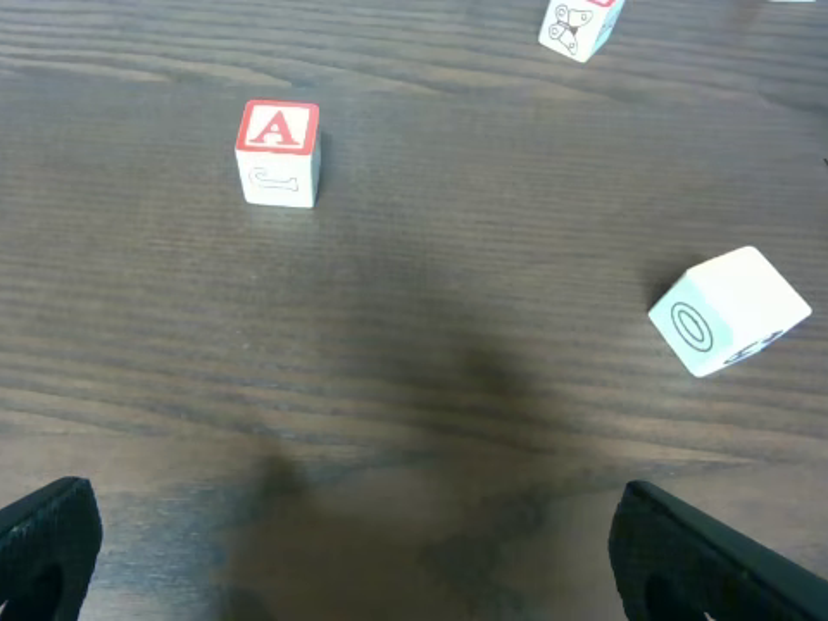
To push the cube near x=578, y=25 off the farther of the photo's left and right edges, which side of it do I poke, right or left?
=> Right
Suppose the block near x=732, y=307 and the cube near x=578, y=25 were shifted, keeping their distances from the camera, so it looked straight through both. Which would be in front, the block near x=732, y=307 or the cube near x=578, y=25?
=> The block
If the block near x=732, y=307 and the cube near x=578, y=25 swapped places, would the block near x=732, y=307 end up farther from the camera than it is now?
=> Yes
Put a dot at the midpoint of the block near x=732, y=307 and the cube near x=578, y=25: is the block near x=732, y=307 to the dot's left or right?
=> Right
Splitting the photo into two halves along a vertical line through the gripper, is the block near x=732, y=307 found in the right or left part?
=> Right
